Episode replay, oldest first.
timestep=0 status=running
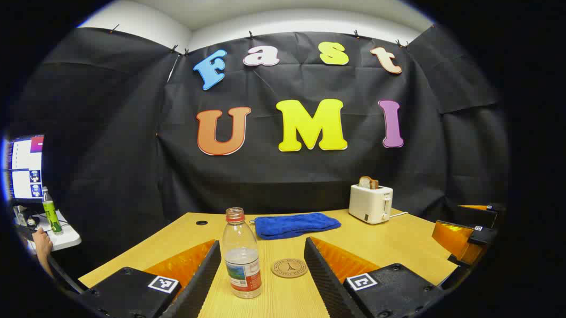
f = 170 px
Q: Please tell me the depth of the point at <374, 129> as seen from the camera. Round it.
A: 79 cm
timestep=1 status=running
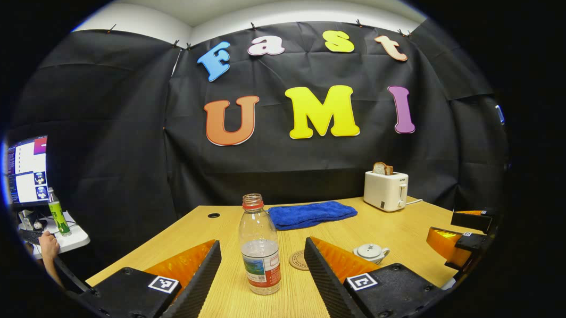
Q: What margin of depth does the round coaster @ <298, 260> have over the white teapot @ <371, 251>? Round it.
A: 8 cm
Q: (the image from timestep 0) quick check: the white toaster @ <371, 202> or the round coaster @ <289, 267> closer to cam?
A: the round coaster
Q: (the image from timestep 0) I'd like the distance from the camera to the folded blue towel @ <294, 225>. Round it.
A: 56 cm
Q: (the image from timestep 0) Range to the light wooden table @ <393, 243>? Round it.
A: 40 cm
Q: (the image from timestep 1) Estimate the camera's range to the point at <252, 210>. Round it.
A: 21 cm
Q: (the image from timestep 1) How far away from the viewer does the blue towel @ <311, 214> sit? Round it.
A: 56 cm
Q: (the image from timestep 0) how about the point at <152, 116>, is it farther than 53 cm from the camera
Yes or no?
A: yes
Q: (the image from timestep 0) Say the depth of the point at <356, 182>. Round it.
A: 80 cm
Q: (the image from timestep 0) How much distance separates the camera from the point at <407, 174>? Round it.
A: 72 cm
